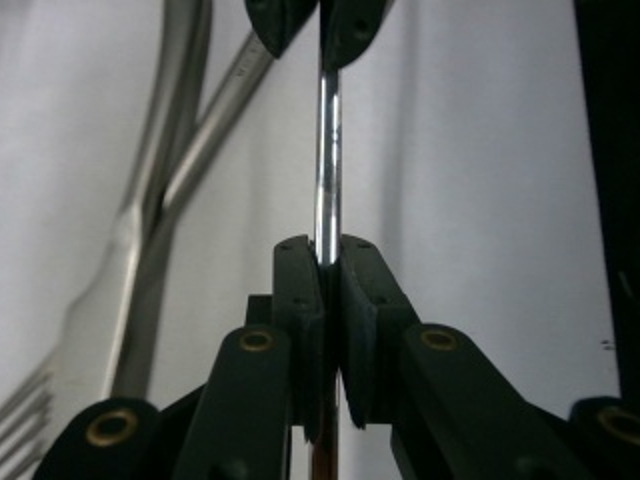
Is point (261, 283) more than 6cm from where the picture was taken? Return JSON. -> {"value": true}
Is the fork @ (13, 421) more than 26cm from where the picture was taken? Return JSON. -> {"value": false}
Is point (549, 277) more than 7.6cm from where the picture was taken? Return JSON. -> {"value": true}
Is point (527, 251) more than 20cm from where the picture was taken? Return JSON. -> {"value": false}
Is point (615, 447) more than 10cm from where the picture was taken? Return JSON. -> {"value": false}
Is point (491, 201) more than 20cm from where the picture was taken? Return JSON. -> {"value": false}
